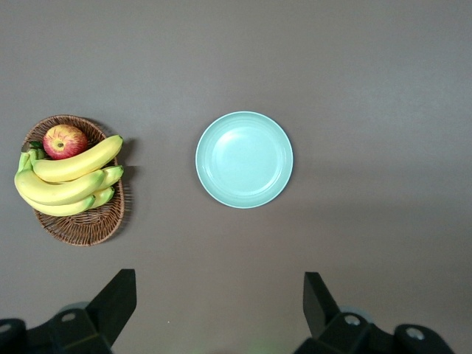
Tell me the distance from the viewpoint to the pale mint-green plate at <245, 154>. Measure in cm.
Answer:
60.1 centimeters
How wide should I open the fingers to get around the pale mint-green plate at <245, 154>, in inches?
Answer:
7.8 inches
